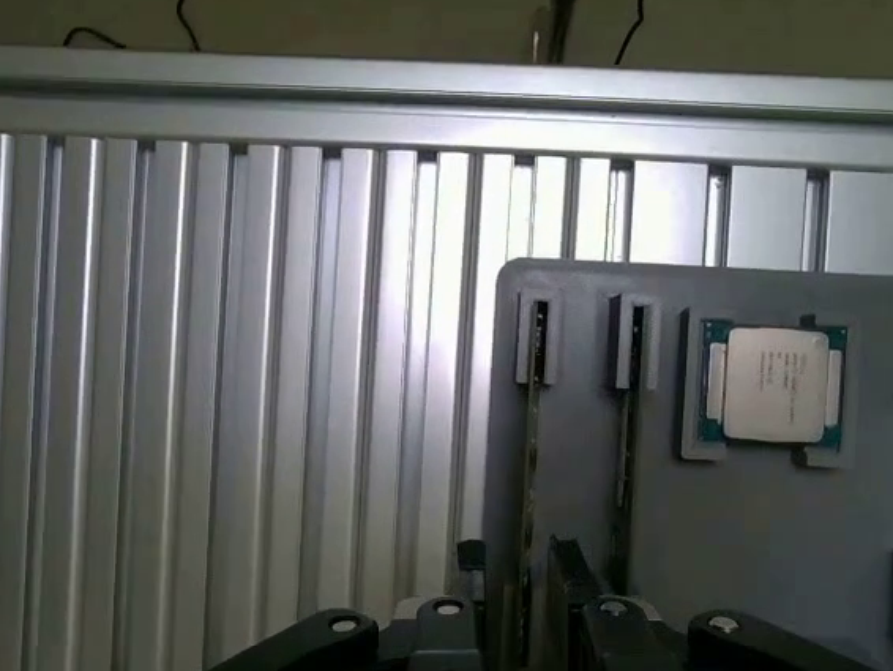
estimated width of the square processor	2.0 inches
